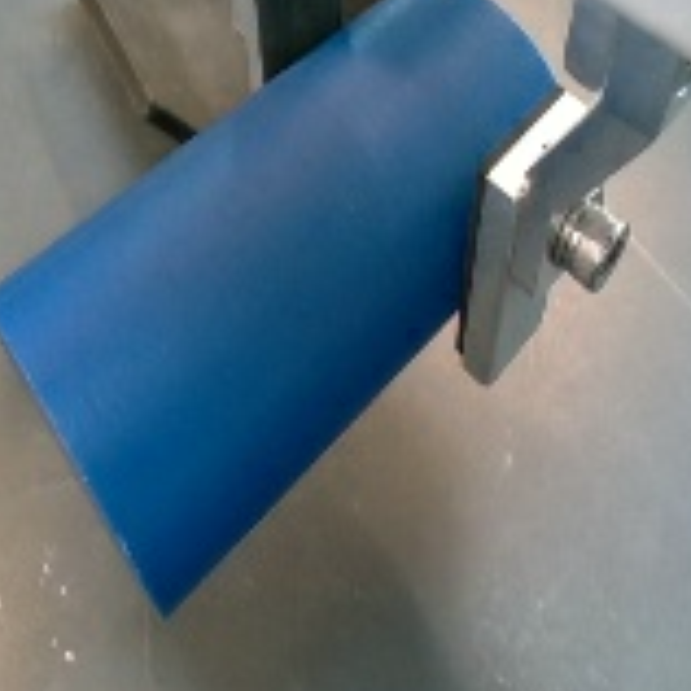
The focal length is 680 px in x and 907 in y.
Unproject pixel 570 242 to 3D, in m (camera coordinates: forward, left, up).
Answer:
(0.121, -0.040, 0.014)

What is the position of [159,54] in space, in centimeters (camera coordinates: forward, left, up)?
(24.8, 6.7, 7.9)

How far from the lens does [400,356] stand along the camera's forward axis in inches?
5.36

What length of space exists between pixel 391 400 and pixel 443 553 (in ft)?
0.127

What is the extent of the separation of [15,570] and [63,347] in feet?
0.296

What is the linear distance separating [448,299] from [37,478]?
0.406ft

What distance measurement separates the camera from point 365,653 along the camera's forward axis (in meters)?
0.165

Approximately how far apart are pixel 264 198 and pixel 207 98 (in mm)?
148

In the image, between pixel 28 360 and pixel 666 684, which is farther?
pixel 666 684

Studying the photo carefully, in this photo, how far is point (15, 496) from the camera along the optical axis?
0.189 metres

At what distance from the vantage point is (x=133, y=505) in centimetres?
11.0

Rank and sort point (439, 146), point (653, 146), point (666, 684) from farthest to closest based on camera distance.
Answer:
point (653, 146) > point (666, 684) > point (439, 146)

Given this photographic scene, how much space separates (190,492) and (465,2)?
9.7 centimetres

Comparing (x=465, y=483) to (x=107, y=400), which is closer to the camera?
(x=107, y=400)

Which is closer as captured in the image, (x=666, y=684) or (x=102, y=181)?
(x=666, y=684)

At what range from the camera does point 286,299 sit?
119 mm

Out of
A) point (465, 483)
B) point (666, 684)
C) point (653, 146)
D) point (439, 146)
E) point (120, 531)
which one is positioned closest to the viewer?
point (120, 531)

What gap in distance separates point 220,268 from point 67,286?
0.026 metres

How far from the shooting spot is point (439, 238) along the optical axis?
0.437ft

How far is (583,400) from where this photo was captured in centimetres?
19.8

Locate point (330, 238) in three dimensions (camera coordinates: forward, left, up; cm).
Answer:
(12.2, 0.3, 1.4)

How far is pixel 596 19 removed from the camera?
10.6 centimetres

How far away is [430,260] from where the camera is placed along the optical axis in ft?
0.435
